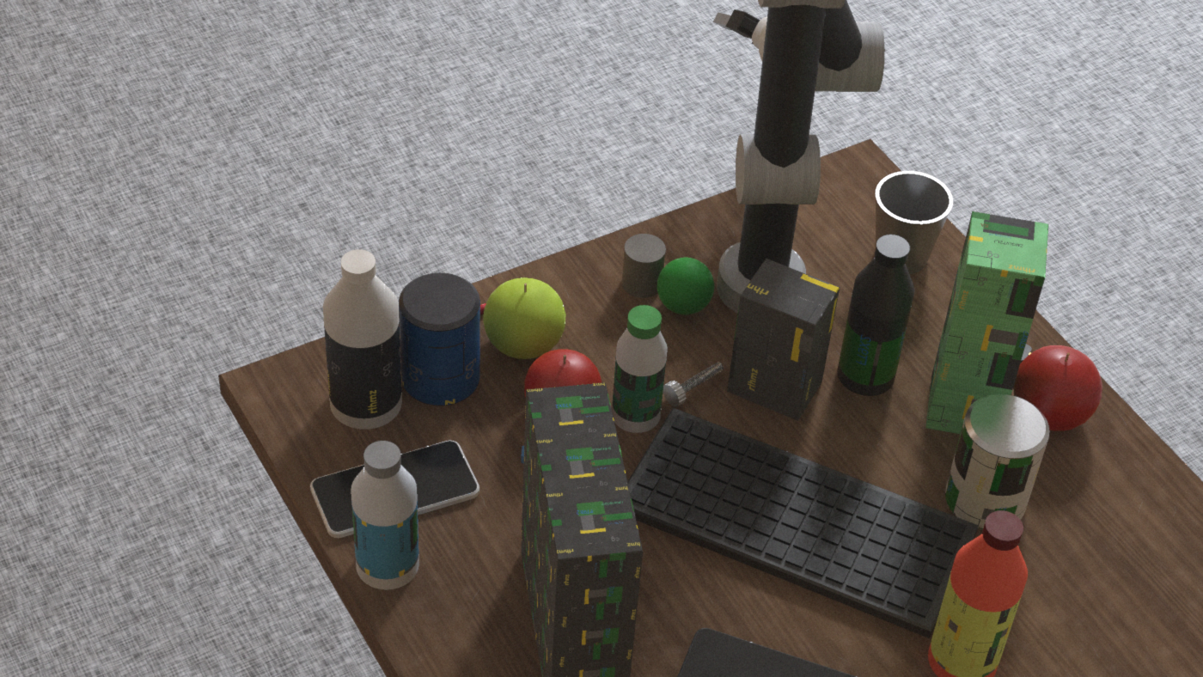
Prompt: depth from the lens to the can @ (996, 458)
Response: It's 1.76 m away.

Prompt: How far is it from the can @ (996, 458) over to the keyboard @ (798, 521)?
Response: They're about 0.18 m apart.

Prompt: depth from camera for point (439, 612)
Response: That's 1.74 m.

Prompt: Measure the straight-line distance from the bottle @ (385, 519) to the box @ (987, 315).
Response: ~0.56 m

